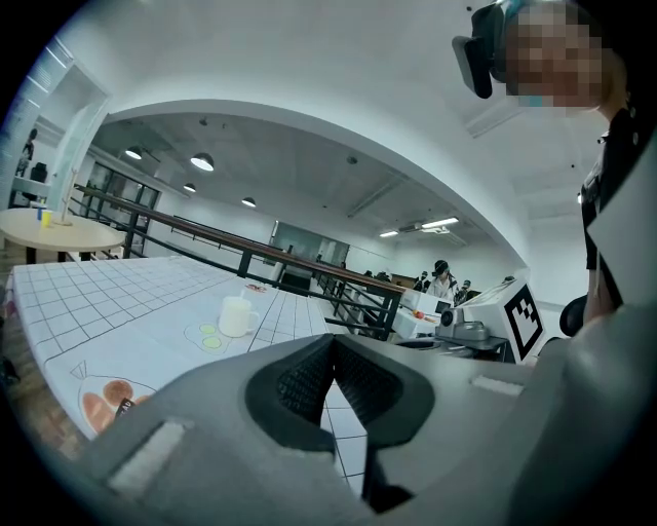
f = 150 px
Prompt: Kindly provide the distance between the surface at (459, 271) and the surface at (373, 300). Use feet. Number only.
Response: 13.6

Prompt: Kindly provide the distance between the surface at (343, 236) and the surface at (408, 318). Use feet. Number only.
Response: 14.6

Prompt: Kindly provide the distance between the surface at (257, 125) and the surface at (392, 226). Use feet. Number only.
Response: 17.2

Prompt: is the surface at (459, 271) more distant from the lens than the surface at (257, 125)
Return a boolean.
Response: True

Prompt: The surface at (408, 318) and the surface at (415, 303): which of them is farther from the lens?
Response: surface at (415, 303)

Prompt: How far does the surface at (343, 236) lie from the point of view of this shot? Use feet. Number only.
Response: 18.0

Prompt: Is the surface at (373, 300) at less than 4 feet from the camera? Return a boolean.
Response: False

